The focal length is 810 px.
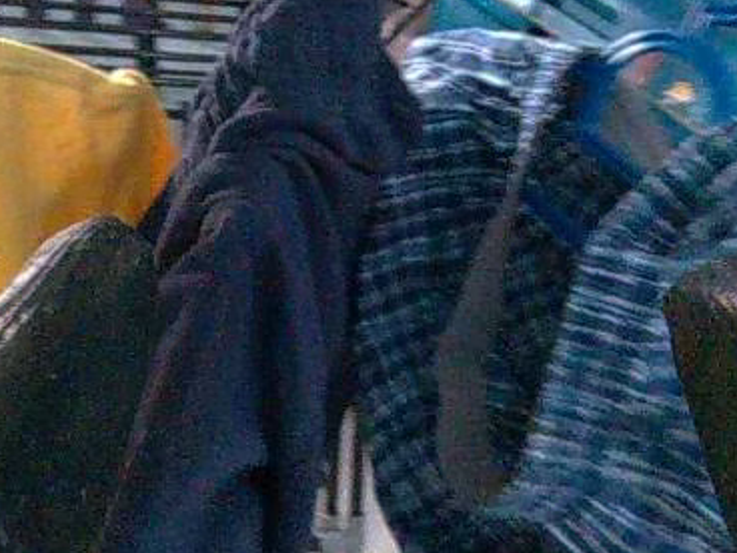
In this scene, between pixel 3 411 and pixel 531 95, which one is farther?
pixel 531 95

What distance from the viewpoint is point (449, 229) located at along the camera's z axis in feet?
1.227

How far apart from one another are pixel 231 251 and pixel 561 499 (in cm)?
14.7

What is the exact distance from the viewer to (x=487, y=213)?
37.7 centimetres

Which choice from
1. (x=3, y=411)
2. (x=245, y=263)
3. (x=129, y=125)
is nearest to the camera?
(x=3, y=411)

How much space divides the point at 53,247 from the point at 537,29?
34.16 inches

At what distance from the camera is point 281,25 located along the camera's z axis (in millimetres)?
272

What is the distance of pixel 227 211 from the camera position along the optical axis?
0.253 m

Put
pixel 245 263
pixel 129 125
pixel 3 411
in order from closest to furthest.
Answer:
1. pixel 3 411
2. pixel 245 263
3. pixel 129 125

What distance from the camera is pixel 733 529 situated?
0.292 ft

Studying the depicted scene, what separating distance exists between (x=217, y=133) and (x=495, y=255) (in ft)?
0.500

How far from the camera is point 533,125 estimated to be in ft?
1.221

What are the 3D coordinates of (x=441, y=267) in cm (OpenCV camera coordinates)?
(3.3, -0.4, 37.3)

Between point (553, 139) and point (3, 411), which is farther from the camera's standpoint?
point (553, 139)

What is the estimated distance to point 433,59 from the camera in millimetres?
419

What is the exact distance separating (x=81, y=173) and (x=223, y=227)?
0.373 feet

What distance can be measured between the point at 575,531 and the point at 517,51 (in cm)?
22.0

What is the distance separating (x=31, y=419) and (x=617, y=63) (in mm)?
357

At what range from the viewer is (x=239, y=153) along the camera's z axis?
0.266 m

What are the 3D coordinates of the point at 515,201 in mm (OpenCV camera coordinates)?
(67, -34, 377)

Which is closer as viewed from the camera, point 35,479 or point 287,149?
point 35,479

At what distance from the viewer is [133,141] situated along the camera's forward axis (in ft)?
1.152

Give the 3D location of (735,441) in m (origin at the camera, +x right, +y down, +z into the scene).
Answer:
(0.039, 0.018, 0.088)
